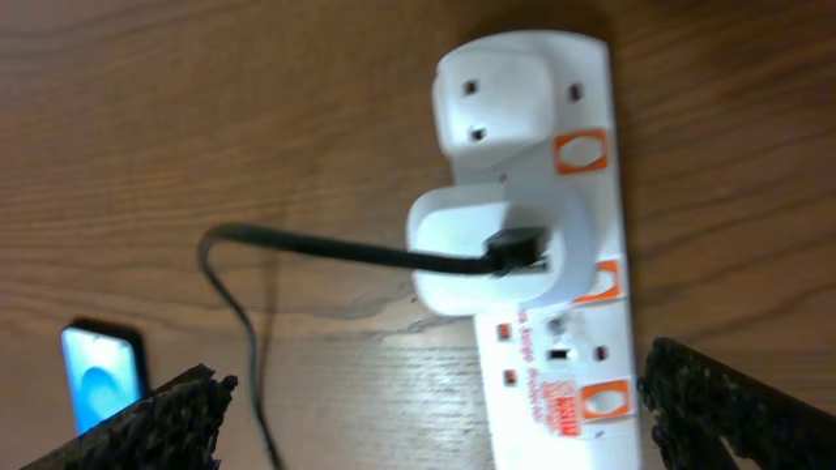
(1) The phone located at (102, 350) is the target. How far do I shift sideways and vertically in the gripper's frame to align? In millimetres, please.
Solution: left: 228, then down: 134
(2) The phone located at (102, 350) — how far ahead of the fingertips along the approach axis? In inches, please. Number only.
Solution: 6.7
